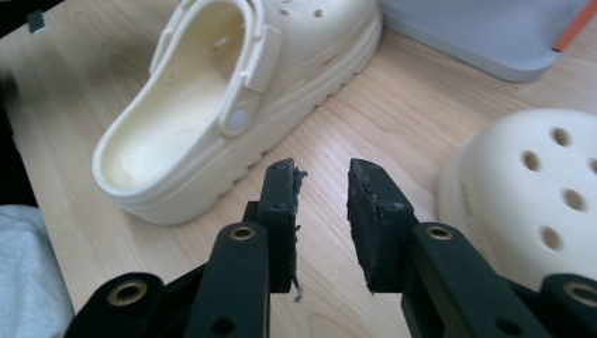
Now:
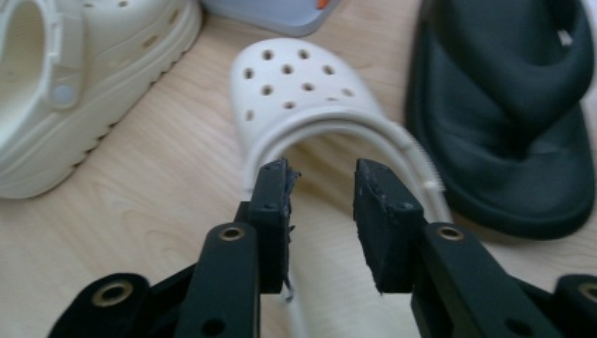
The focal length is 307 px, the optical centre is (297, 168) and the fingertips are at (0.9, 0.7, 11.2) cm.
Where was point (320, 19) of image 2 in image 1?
[552, 65]
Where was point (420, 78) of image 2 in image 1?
out of view
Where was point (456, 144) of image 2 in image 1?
out of view
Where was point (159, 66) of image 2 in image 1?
[329, 89]
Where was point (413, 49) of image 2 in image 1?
out of view
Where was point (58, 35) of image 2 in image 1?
[257, 52]
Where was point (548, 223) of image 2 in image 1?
out of view
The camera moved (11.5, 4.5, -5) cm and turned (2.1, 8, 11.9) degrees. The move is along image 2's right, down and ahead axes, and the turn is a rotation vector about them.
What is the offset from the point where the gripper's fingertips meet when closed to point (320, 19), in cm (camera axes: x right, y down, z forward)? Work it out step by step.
In image 1: (552, 65)
Lens distortion: small
With the camera's turn undone = (552, 65) rotated by (-2.1, -8, -11.9) degrees = (462, 45)
Disparity in x = 462 − 320 = 142 px
Pixels from centre = 462 − 297 = 165 px
Depth = (focal length × move right − pixels from centre × move ahead) ÷ disparity = (307 × 11.5 − 165 × (-5)) ÷ 142 = (3530.5 − (-825)) ÷ 142 = 4355.5 ÷ 142 = 30.7 cm
Right of the camera ≈ 2.3 cm
Down from the camera ≈ -15.1 cm
From the fingertips = (right, down, depth) − fingertips = (2.3, -15.1, 30.7) − (0.9, 0.7, 11.2) = (1.4, -15.8, 19.5) cm
Would closing now pinch that exact spot? no
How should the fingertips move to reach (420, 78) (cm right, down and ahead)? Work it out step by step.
In image 1: out of view, so can't triangulate
Estimated depth ≈ 22.7 cm
Right of the camera = (x − centre x) × depth ÷ focal length = (420 − 297) × 22.7 ÷ 307 = 9.1 cm
Down from the camera = (y − centre y) × depth ÷ focal length = (78 − 168) × 22.7 ÷ 307 = -6.7 cm
From the fingertips = (right, down, depth) − fingertips = (9.1, -6.7, 22.7) − (0.9, 0.7, 11.2) = (8.2, -7.4, 11.5) cm
Would closing now pinch that exact spot? no
